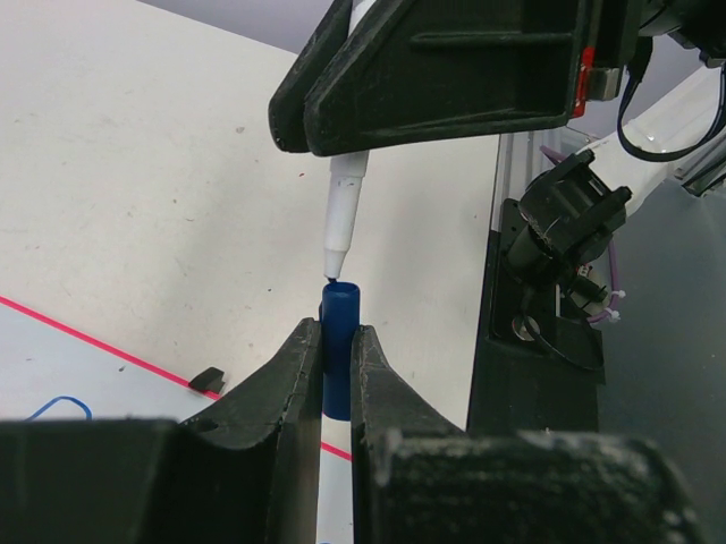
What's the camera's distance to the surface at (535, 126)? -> Roughly 14.0 cm.
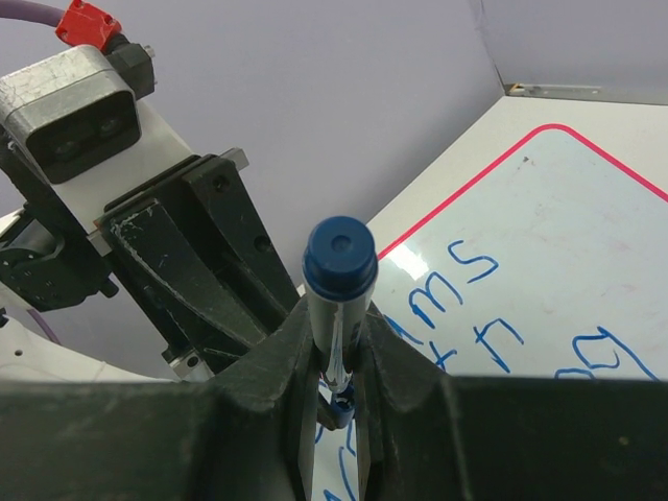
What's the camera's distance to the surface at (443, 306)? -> Roughly 40.1 cm.
